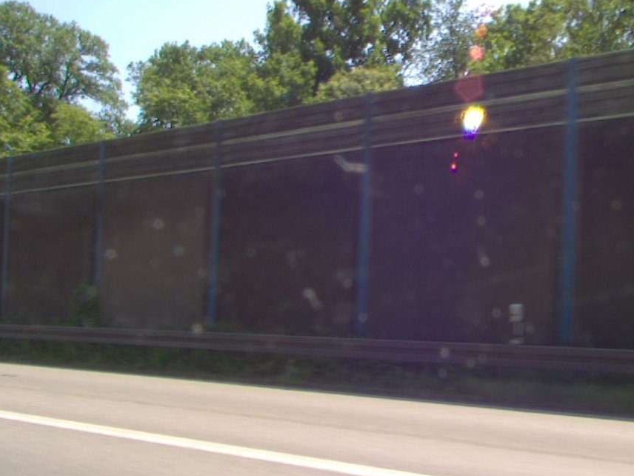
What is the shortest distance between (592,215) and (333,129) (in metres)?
5.52

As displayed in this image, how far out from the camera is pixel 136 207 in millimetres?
17879

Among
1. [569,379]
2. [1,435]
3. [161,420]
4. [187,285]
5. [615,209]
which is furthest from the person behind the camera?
[187,285]

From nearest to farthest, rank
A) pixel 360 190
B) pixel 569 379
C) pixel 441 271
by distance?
pixel 569 379 → pixel 441 271 → pixel 360 190

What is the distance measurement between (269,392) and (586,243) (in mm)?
5350

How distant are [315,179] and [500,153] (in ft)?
13.0

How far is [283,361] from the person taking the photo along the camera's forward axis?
13548 millimetres

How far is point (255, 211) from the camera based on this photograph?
50.6ft

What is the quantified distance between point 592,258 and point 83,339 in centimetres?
1090

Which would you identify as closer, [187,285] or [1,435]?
[1,435]

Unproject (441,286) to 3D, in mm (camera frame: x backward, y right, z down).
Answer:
(-12402, 2163, 798)

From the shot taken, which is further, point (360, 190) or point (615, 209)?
point (360, 190)

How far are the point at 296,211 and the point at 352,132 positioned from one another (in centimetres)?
189

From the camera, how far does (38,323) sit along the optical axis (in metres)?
18.8

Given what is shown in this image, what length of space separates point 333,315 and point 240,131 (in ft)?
15.0

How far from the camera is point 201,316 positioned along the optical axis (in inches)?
636

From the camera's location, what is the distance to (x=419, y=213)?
506 inches

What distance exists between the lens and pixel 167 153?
57.4 feet

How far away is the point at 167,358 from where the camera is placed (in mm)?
15175

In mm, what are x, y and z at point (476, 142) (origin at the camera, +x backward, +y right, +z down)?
(-12206, 2724, -1562)

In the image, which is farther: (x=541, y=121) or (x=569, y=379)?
(x=541, y=121)

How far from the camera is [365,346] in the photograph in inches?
458

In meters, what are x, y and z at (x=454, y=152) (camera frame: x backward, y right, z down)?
(-12.50, 2.40, -1.43)
